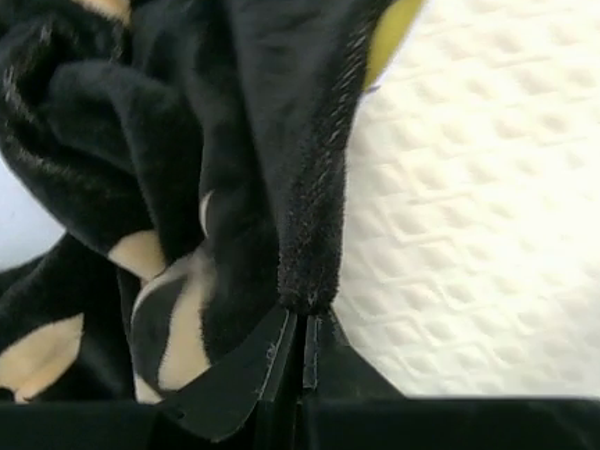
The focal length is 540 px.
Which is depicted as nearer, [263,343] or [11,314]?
[263,343]

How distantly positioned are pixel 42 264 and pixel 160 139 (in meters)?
0.116

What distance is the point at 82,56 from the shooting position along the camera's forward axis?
0.227 m

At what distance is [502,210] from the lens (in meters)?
0.169

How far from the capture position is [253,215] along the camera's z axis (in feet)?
0.539

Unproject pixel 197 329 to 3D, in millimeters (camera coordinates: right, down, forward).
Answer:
(-33, 35, 179)

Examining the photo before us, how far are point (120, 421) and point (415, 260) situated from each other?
0.472ft

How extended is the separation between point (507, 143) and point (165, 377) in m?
0.135

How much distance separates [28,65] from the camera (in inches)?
8.63

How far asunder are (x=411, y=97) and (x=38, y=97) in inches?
5.98

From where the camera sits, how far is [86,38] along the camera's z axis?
22.5 centimetres

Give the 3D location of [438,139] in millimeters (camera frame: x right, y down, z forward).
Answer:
(42, -26, 164)

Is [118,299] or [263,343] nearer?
[263,343]

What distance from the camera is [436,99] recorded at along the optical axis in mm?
161

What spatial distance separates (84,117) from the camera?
0.721 ft

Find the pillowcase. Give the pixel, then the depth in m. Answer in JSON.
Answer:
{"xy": [154, 136], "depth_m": 0.199}

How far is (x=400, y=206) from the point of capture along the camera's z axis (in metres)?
0.168

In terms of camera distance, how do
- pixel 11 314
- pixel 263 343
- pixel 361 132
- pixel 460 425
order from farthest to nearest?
pixel 11 314 → pixel 361 132 → pixel 263 343 → pixel 460 425
